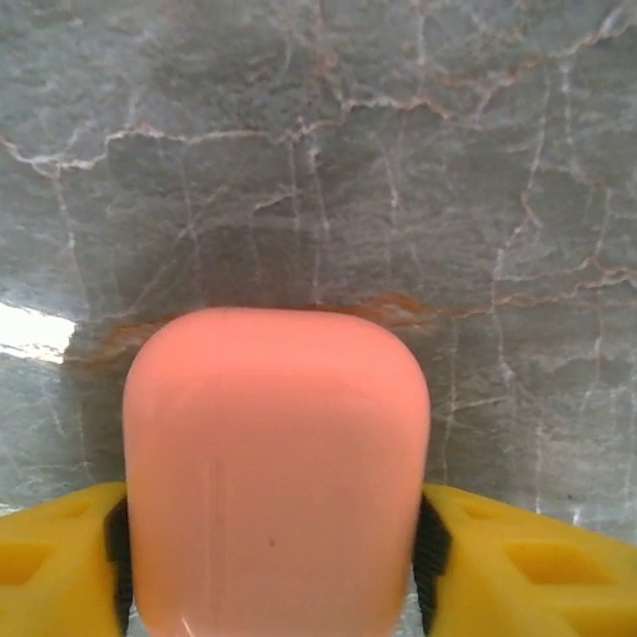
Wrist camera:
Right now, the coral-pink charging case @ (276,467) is 24 millimetres from the gripper tips.
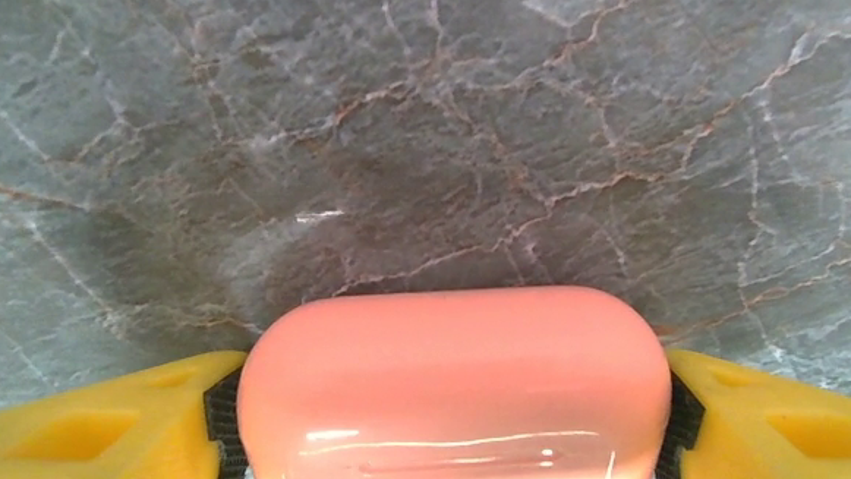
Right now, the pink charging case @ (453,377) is 22 millimetres from the gripper tips.
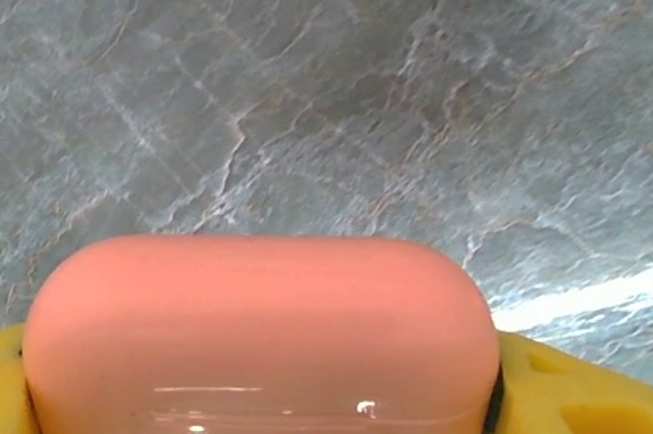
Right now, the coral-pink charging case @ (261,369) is 26 millimetres from the gripper tips.
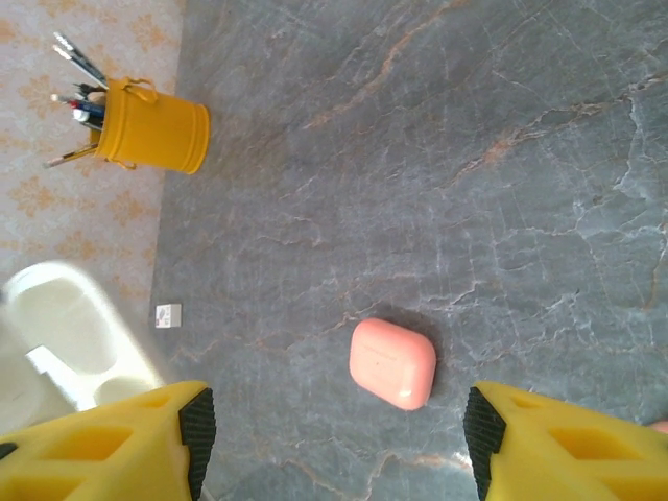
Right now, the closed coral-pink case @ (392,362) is 148 millimetres from the gripper tips.
